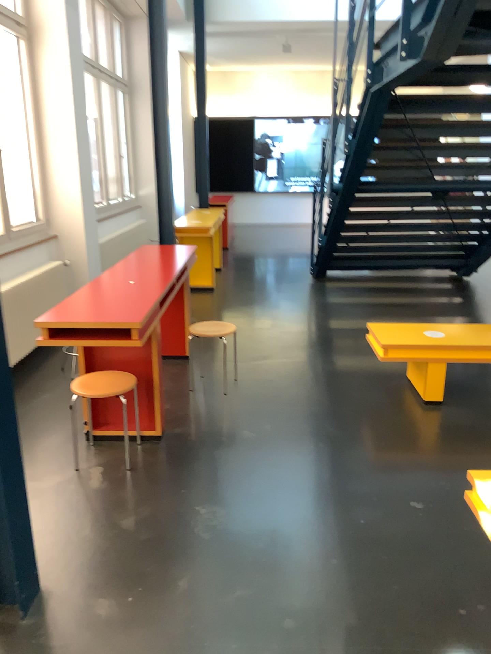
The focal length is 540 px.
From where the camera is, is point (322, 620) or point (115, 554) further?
point (115, 554)

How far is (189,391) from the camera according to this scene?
396 centimetres

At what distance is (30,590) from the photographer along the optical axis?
2.05 metres

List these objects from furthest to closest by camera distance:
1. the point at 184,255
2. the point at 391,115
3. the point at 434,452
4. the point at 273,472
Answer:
the point at 391,115, the point at 184,255, the point at 434,452, the point at 273,472

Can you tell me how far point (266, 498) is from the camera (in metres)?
2.69

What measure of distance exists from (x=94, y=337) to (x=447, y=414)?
2.38 meters

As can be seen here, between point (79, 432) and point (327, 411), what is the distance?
1592 millimetres

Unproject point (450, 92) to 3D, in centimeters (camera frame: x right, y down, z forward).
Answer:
(158, -176, 419)

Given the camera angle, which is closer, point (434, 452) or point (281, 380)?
point (434, 452)

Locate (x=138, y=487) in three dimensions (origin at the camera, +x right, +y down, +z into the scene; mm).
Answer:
(-542, 858, 2773)

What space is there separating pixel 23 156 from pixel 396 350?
3.44m

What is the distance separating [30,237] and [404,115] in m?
3.37

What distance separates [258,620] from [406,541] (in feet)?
2.56

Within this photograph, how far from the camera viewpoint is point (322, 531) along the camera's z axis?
244 cm

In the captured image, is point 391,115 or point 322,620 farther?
point 391,115

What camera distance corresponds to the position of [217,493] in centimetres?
273

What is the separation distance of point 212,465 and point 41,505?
0.89m

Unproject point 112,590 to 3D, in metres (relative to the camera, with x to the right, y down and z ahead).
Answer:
(-0.51, 1.05, 2.12)

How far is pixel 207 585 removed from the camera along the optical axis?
2.13 metres

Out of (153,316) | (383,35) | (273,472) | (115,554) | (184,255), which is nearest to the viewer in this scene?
(115,554)

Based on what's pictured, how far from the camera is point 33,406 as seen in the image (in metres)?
3.68

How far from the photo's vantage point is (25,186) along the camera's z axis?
468 centimetres

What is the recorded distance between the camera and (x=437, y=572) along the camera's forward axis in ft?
7.19
